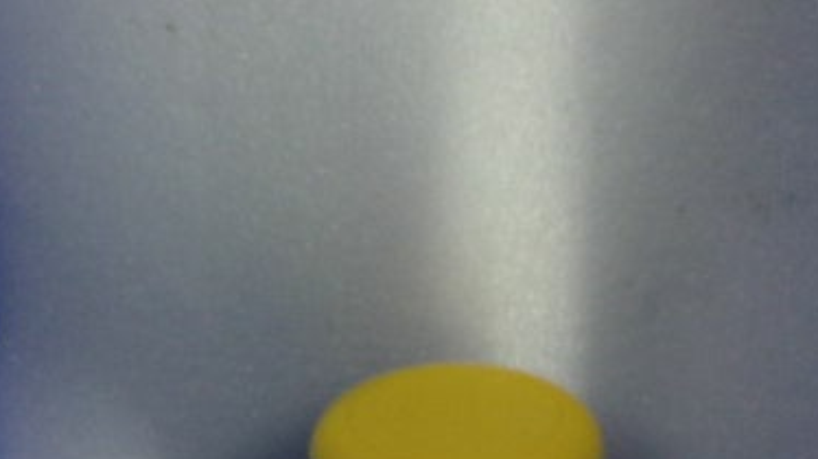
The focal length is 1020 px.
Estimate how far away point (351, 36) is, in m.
0.151
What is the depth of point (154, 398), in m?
0.166
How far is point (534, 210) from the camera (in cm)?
15.6
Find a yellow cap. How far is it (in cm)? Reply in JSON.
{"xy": [451, 451], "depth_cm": 14.2}
